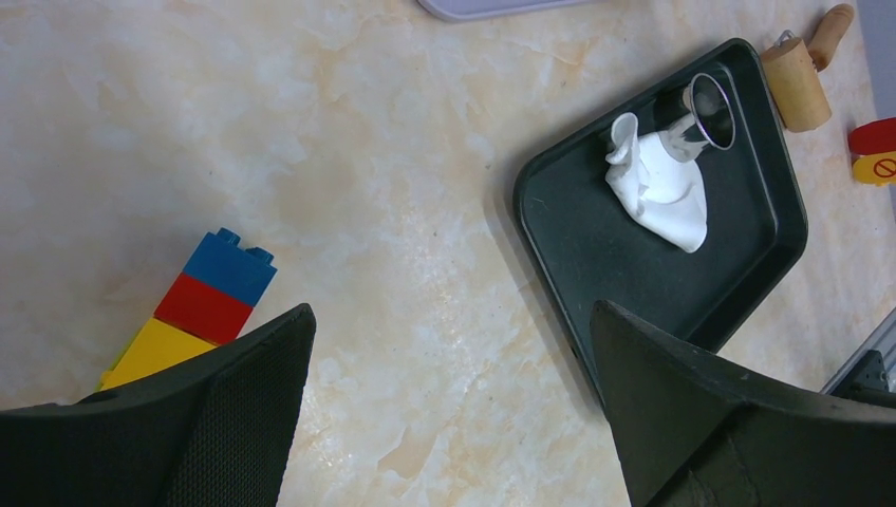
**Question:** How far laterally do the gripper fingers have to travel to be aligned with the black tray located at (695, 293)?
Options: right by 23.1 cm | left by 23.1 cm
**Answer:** right by 23.1 cm

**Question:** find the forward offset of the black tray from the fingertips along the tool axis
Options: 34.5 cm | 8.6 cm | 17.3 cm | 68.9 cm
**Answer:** 17.3 cm

